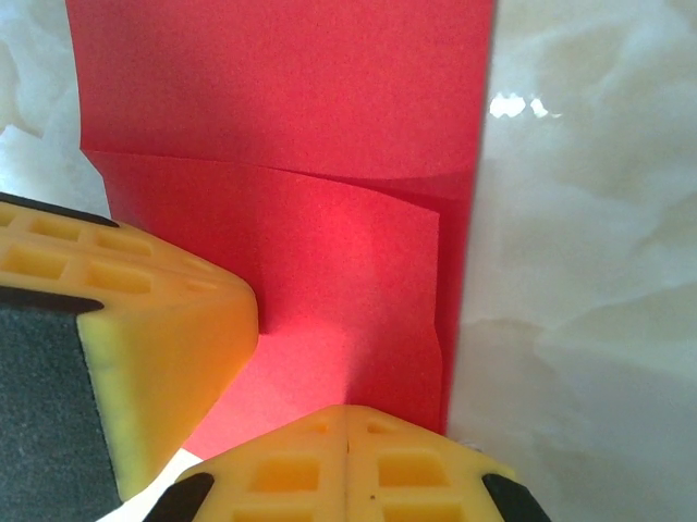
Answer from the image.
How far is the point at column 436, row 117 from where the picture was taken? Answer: Estimated at 6.2 cm.
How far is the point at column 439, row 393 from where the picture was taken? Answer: Estimated at 7.7 cm.
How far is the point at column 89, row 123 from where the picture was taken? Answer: Estimated at 10.3 cm.
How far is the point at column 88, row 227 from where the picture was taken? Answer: Estimated at 8.8 cm.
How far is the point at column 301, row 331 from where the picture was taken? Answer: Estimated at 8.9 cm.
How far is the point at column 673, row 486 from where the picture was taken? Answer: Estimated at 6.2 cm.
